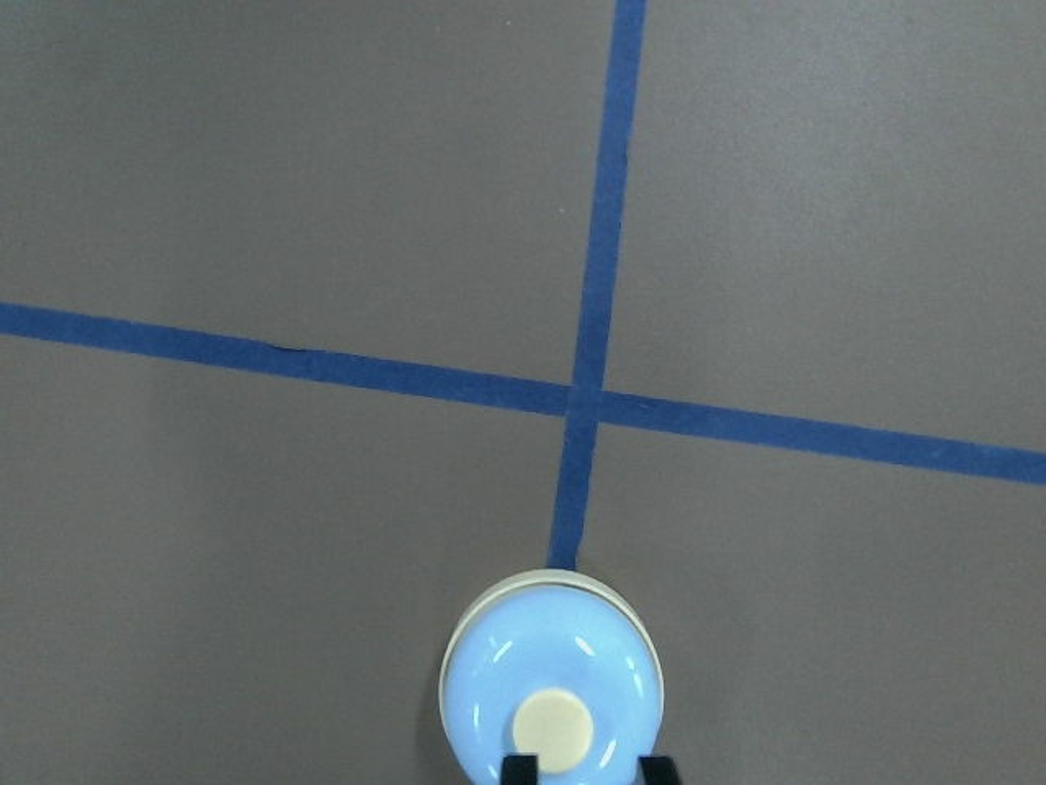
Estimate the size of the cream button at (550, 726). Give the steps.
Real size ≈ 2.0 cm
Endpoints: (521, 703), (585, 754)
Size in pixels = √((585 − 521)² + (754 − 703)²) = 82 px
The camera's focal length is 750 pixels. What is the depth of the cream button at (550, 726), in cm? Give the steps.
Distance = focal length × real size ÷ size in pixels = 750 × 2.0 ÷ 82 = 18.3 cm
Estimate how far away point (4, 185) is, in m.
0.243
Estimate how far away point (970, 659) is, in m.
0.225
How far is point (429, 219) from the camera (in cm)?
23.9
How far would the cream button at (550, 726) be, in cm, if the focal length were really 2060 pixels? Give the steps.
Distance = focal length × real size ÷ size in pixels = 2060 × 2.0 ÷ 82 = 50.2 cm
